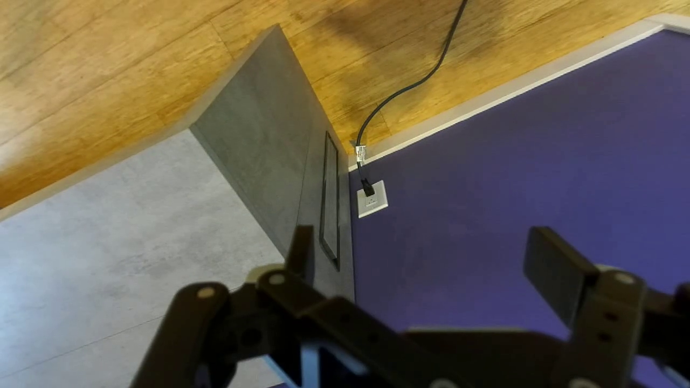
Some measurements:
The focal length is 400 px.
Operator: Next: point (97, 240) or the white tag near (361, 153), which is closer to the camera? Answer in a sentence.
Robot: Checking point (97, 240) against the white tag near (361, 153), the one with less depth is point (97, 240).
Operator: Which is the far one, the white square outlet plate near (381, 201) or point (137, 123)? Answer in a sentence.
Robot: Between point (137, 123) and the white square outlet plate near (381, 201), the one that lies farther from the camera is point (137, 123).
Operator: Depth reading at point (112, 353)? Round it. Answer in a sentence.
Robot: Measured from the camera, point (112, 353) is 0.60 meters away.
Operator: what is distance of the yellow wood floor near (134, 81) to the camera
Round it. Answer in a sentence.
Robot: The z-distance from the camera to the yellow wood floor near (134, 81) is 1.11 meters.
